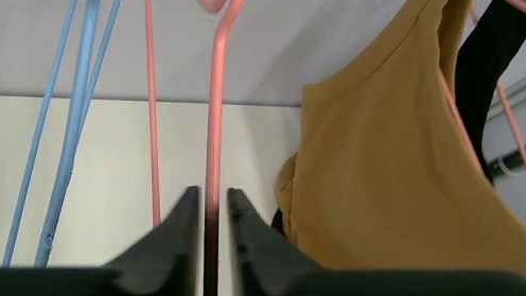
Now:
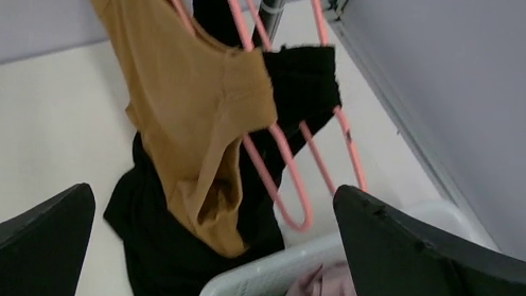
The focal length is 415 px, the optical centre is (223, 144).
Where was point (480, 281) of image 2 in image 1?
on the gripper
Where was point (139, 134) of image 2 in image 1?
[281, 215]
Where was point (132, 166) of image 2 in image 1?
hidden
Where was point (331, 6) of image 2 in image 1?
hidden
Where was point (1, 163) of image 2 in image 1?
[146, 207]
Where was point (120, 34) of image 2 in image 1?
[324, 131]
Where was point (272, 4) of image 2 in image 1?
[512, 170]
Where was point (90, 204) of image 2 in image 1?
on the gripper
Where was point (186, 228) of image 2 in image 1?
out of view
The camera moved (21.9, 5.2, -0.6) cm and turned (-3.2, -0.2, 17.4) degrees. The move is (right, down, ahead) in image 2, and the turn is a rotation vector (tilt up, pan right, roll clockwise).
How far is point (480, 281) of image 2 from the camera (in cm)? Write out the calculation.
Same point in image 1: it moves with the camera, so can't triangulate
Depth by eye ≈ 7.0 cm
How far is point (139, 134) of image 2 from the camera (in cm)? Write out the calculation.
Same point in image 1: (281, 215)
Lens distortion: small
Without the rotation = (281, 215) rotated by (3.2, 0.2, -17.4) degrees = (297, 171)
Disparity in x = 297 - 139 = 158 px
Pixels from centre = 297 - 223 = 74 px
Depth = (focal length * move right - pixels from centre * move ahead) / disparity = (415 * 21.9 - 74 * (-0.6)) / 158 = (9088.5 - (-44.4)) / 158 = 9132.9 / 158 = 57.8 cm
